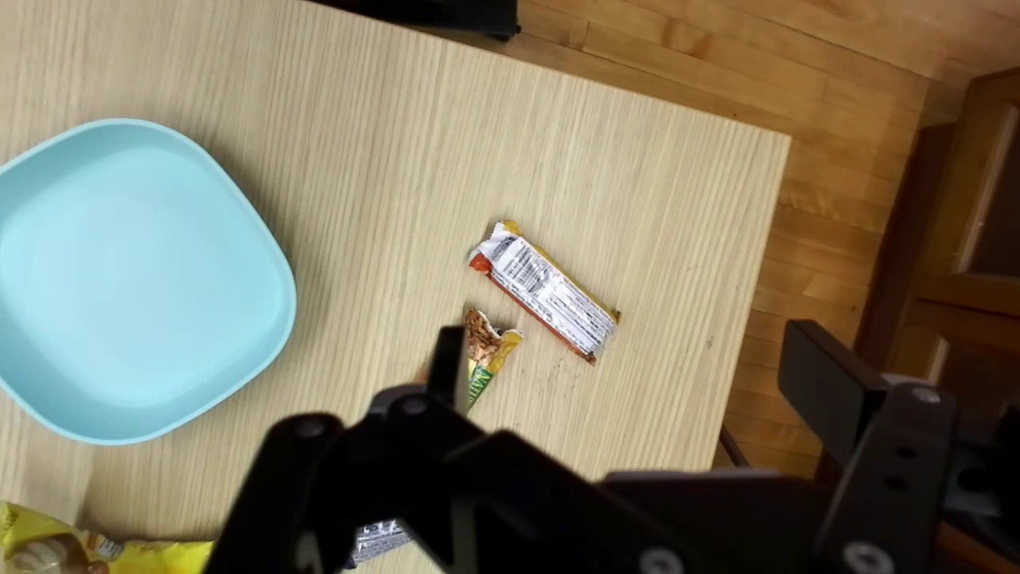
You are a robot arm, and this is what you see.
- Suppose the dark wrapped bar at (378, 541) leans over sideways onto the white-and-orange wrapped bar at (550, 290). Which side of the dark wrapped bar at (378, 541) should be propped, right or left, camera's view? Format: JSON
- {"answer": "right"}
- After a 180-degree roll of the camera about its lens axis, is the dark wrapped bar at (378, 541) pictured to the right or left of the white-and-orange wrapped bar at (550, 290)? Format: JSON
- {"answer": "right"}
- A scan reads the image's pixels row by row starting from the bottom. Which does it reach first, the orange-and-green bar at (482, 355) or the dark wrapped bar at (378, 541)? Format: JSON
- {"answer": "the dark wrapped bar"}
